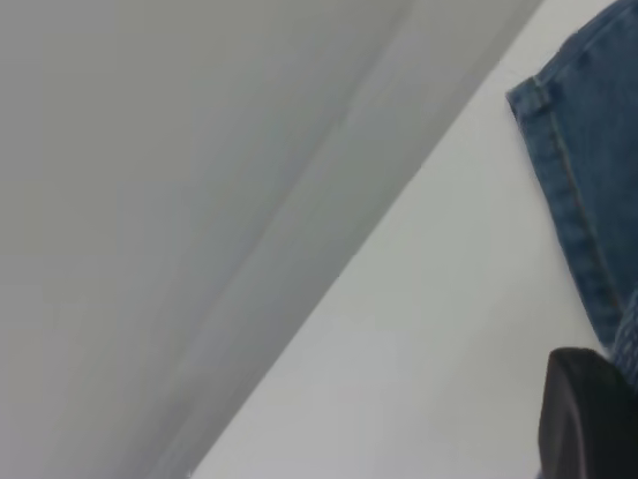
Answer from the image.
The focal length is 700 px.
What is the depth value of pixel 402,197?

It's about 0.448m away.

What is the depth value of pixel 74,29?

It's about 0.391m away.

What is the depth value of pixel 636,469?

It's about 0.086m away.

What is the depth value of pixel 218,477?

It's about 0.465m away.

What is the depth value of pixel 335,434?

It's about 0.415m away.

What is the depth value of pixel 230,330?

It's about 0.508m away.

